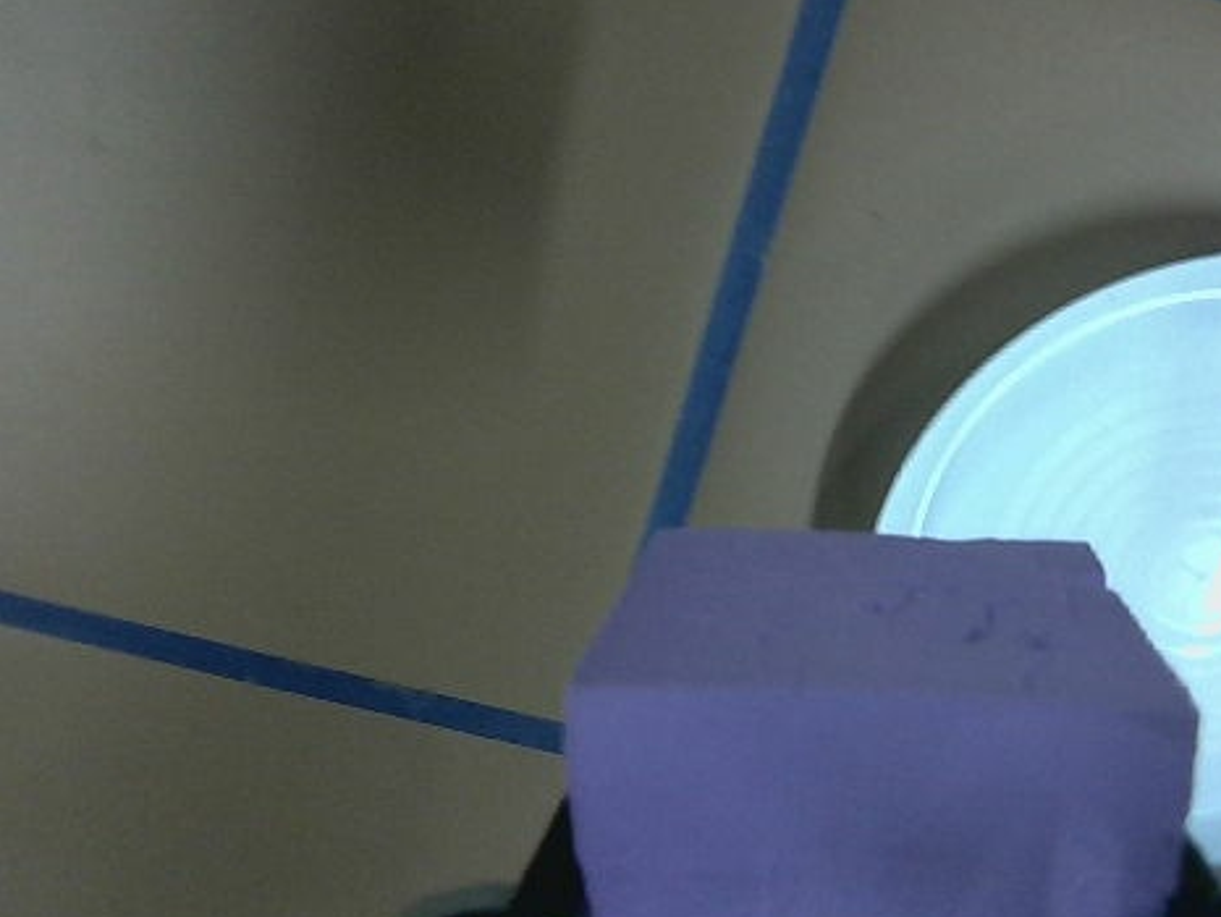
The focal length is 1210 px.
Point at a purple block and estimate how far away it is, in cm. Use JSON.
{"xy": [881, 774], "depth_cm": 12.0}
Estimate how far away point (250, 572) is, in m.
0.323
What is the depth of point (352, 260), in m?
0.298
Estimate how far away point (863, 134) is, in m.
0.291
